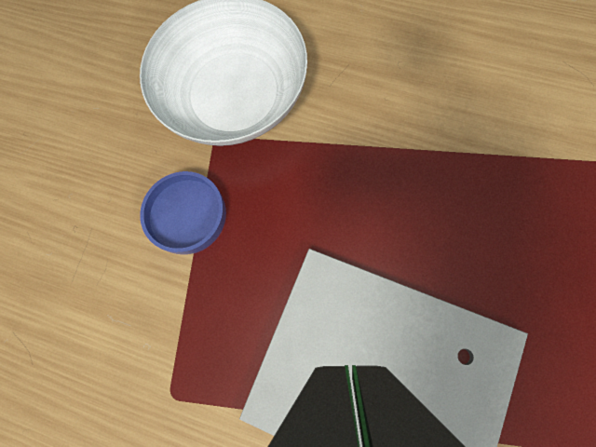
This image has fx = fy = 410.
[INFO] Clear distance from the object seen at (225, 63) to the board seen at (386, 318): 3.9 inches
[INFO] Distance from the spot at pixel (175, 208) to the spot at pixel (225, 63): 5.8 inches
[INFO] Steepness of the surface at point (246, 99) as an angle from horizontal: 0 degrees
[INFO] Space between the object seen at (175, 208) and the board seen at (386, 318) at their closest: 3.0 inches
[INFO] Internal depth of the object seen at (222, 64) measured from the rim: 1.6 inches
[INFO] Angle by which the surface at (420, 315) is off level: 0 degrees
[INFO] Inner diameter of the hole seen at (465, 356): 0.5 inches
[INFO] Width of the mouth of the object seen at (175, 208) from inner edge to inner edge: 2.5 inches
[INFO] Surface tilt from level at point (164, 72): 52 degrees
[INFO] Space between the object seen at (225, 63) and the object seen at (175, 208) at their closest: 1.0 inches
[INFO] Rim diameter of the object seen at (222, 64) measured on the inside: 5.5 inches
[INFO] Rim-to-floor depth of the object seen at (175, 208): 0.5 inches
